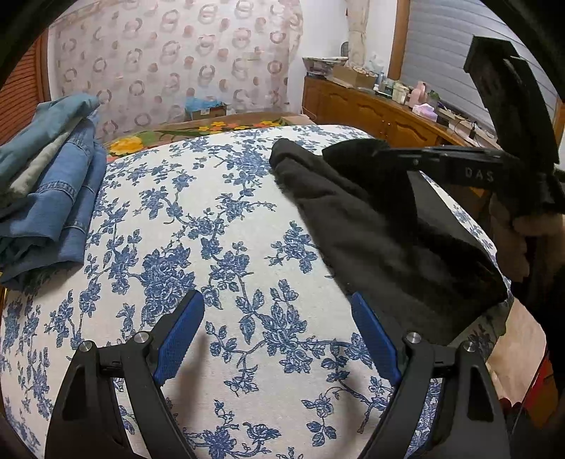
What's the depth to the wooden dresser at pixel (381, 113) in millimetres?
1175 millimeters
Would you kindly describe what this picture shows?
A robotic gripper is over a patterned fabric surface with a dark garment lying on it and a stack of folded clothes at the left, in a room with wooden furniture and a curtain behind.
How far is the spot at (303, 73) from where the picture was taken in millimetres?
1693 millimeters
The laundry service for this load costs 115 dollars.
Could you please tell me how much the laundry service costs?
The laundry service costs 115 dollars.
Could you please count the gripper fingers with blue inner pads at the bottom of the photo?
There are two gripper fingers with blue inner pads.
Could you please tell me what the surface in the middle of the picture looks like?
It is a white fabric surface covered in a blue floral pattern.
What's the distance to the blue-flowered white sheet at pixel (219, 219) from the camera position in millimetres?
198 millimeters
